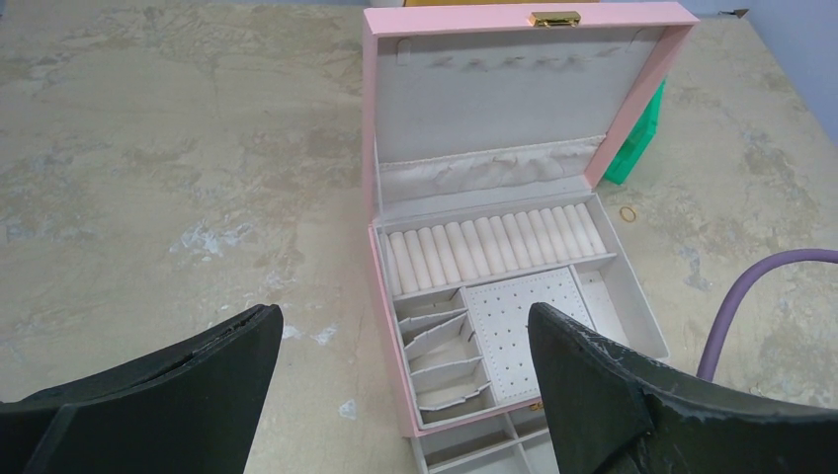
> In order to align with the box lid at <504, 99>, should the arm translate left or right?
right
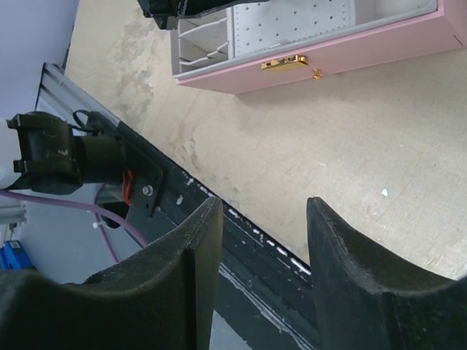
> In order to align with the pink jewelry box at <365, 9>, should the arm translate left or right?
right
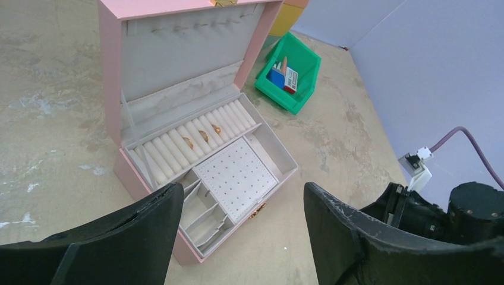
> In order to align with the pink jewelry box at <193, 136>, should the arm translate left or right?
left
